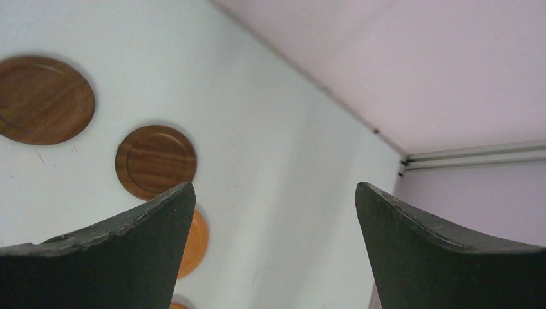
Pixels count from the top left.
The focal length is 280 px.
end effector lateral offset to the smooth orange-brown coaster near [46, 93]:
left 22.5 centimetres
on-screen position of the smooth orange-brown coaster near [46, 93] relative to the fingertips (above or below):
above
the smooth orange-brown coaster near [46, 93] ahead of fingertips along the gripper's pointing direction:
13.7 centimetres
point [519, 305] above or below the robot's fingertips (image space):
below
